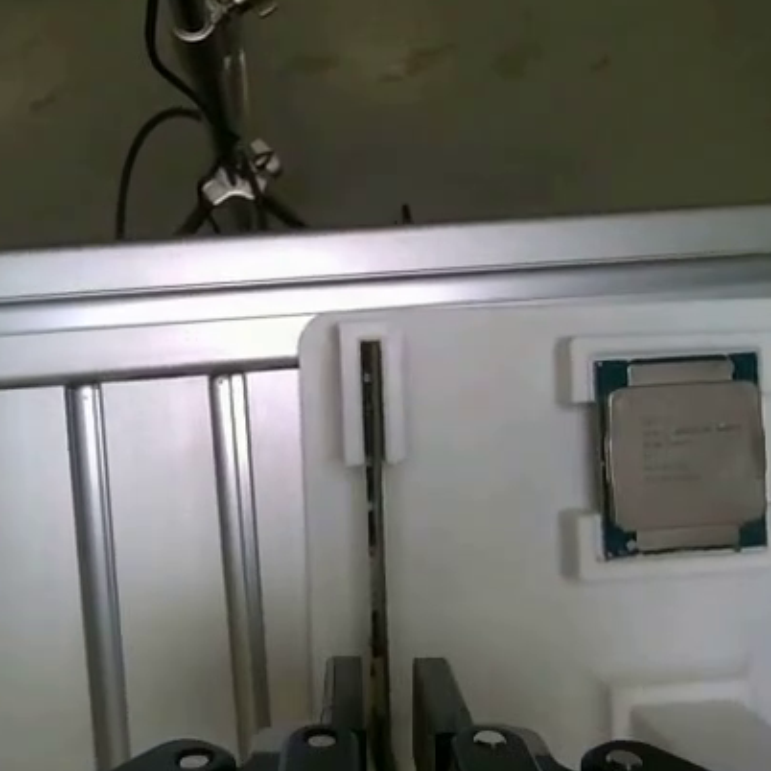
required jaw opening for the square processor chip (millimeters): 43
